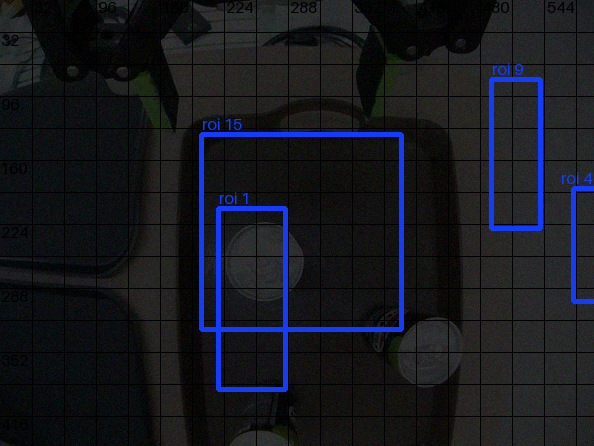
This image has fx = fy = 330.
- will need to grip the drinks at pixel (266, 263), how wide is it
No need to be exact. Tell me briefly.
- Roughly 5 cm.
